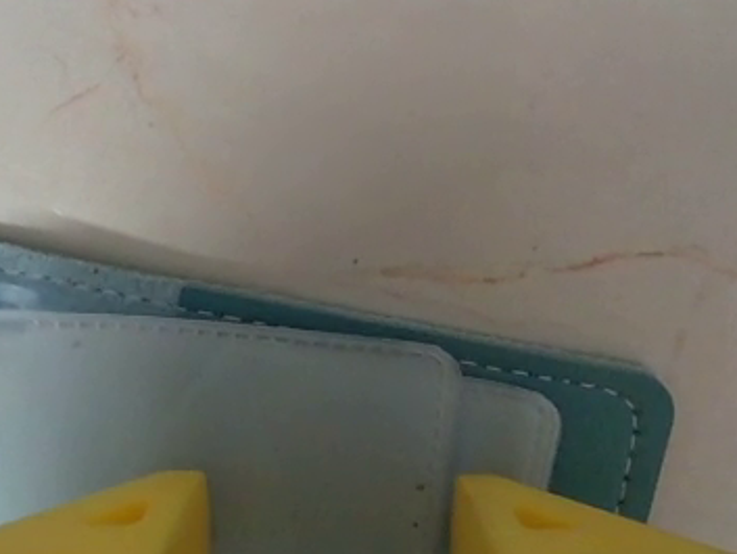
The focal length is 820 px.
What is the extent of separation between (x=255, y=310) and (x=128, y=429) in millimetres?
20

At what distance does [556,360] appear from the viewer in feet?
0.32

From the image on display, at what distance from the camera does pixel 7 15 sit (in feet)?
0.29

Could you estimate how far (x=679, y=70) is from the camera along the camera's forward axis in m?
0.09

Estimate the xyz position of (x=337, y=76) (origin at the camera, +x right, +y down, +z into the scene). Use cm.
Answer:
(-0.4, -2.2, 9.0)

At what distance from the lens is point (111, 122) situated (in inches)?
3.60

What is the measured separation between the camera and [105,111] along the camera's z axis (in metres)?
0.09

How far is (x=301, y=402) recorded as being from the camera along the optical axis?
94mm

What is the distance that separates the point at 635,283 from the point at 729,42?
2.8 centimetres

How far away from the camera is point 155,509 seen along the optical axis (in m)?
0.08

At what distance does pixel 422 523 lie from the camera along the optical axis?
0.10 meters

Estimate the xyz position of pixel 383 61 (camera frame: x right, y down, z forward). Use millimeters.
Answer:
(2, -24, 89)

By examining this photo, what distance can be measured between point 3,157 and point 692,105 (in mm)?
78

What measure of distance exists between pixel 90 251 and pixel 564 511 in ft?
0.19

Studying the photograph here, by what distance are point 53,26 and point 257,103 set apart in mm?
25

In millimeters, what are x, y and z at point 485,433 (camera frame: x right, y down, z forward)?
(13, 18, 96)

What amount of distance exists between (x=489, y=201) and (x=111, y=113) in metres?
0.04

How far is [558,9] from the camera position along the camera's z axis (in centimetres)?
8.8
